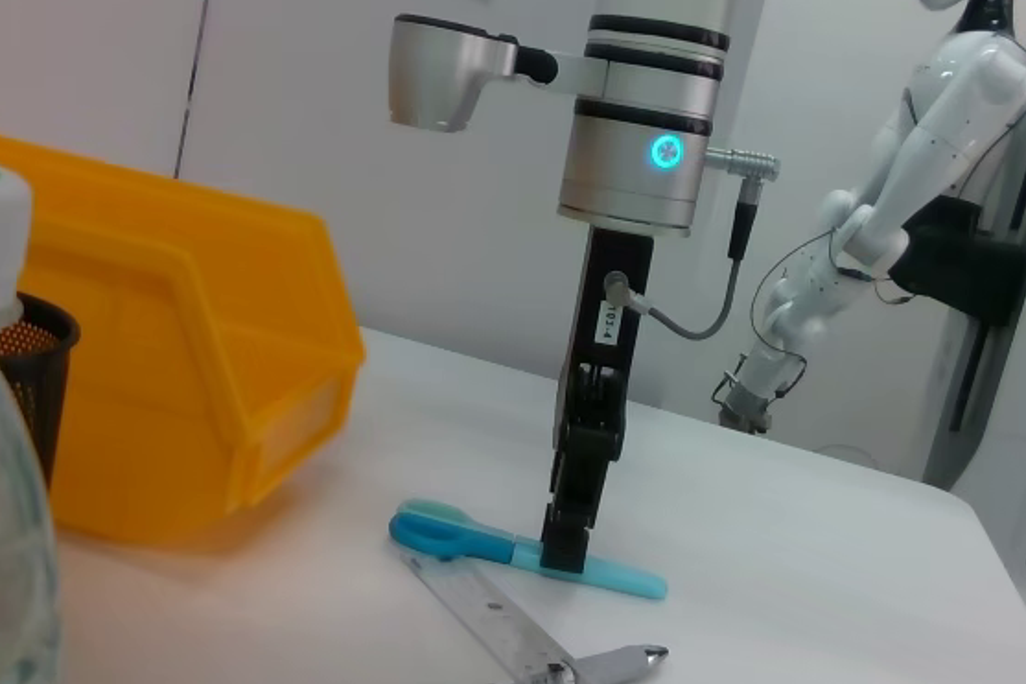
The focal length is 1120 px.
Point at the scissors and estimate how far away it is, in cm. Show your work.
Position in the image: (452, 533)
Edge pixels: (393, 517), (664, 599)
Span in the image = √((664 - 393)² + (599 - 517)²) = 283 px
True span ≈ 12.3 cm
Distance = focal length · true span / span in the image = 1120 · 12.3 / 283 = 48.7 cm
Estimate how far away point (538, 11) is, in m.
0.79
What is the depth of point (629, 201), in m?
0.42
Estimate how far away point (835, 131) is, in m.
2.31
